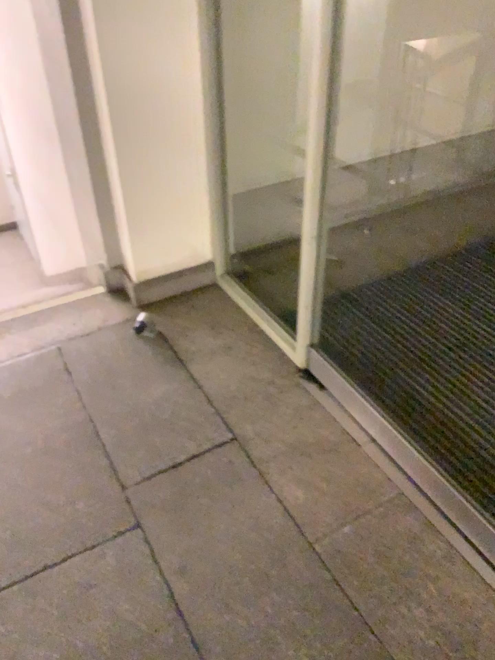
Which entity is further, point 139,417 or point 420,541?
point 139,417

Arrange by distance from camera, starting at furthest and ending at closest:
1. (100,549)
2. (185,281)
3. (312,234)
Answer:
(185,281) → (312,234) → (100,549)

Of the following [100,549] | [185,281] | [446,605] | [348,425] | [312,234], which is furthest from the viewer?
[185,281]

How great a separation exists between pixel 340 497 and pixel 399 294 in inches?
42.7

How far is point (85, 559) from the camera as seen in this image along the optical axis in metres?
1.38

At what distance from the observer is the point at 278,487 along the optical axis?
155cm

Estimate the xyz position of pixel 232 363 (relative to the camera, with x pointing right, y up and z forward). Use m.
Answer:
(-0.05, -0.15, 1.98)

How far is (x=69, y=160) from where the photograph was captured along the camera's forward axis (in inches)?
97.5

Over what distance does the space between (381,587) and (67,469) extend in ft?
3.01

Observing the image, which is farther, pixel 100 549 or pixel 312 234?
pixel 312 234

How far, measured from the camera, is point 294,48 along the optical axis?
2092 mm

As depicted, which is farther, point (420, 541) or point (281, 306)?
point (281, 306)

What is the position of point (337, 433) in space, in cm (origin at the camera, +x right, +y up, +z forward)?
(28, -34, 171)

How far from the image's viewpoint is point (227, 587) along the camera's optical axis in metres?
1.32

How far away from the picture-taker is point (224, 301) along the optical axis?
231 centimetres

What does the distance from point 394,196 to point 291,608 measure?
212 centimetres

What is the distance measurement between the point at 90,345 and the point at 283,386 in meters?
0.76

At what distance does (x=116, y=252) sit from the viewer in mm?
2252

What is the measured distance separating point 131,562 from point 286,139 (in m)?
1.71

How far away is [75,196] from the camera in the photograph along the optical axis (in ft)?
8.48

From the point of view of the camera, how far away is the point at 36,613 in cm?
128

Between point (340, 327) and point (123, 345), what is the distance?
0.83 m

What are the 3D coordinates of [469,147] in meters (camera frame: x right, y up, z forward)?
(1.16, 0.92, 2.89)
